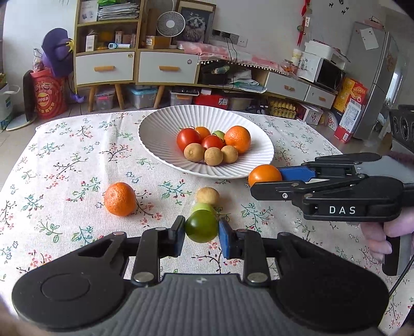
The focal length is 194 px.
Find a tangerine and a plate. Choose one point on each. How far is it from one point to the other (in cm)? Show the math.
Tangerine: at (119, 199), depth: about 18.5 cm
Plate: at (155, 134), depth: about 28.2 cm
Gap in the image plane: about 8.8 cm
Depth gap = 28.2 - 18.5 = 9.7 cm
Distance = sqrt(gap in the image plane^2 + depth gap^2) = sqrt(8.8^2 + 9.7^2) = 13.1 cm
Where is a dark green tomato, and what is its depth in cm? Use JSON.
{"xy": [201, 225], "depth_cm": 14.8}
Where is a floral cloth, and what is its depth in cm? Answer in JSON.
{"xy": [65, 160], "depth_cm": 24.6}
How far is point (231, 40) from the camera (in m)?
1.206
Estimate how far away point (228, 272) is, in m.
0.173
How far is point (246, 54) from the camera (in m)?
1.129
